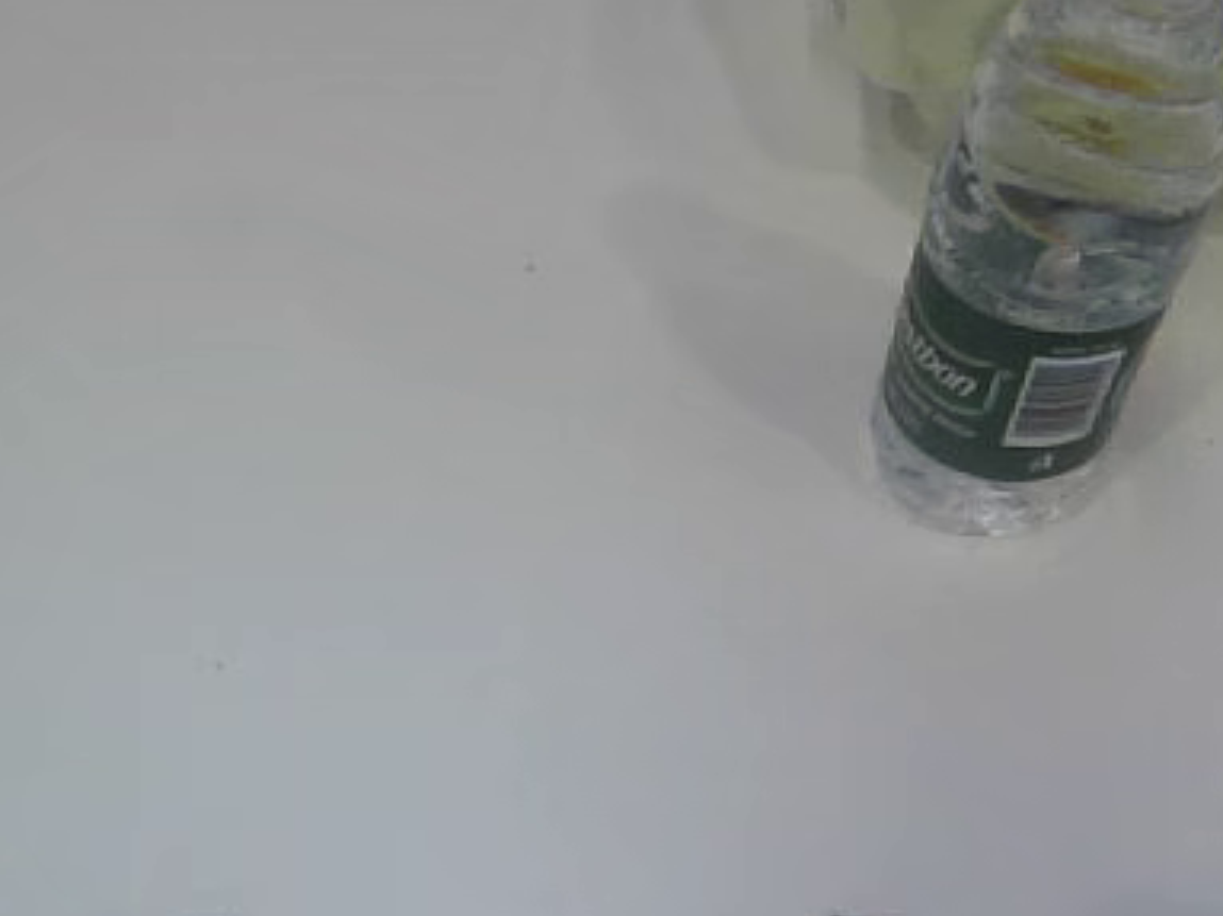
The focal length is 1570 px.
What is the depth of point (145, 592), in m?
0.412
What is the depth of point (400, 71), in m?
0.520
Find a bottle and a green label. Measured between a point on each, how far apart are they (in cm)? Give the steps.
Bottle: at (1084, 167), depth ≈ 31.7 cm
Green label: at (1004, 403), depth ≈ 36.5 cm
Difference across the image ≈ 4.0 cm
Depth difference = 36.5 - 31.7 = 4.8 cm
Straight-line distance = √(difference across the image² + depth difference²) = √(4.0² + 4.8²) = 6.2 cm
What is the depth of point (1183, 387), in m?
0.437
